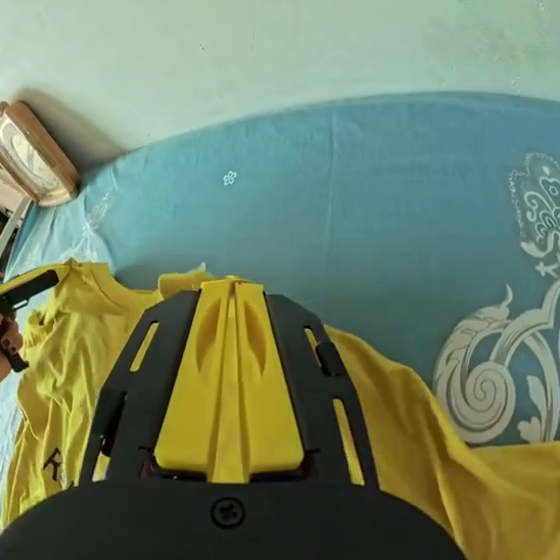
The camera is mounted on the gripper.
| depth reading for the surface at [196, 231] (cm) | 41.3 |
| estimated depth of the surface at [35, 118] (cm) | 56.9 |
| camera range to the surface at [171, 245] (cm) | 42.8 |
| distance from camera to the surface at [294, 240] (cm) | 33.4 |
| greater camera distance (the surface at [55, 378], the surface at [454, 240]) | surface at [55, 378] |
| estimated depth of the surface at [327, 111] (cm) | 39.8 |
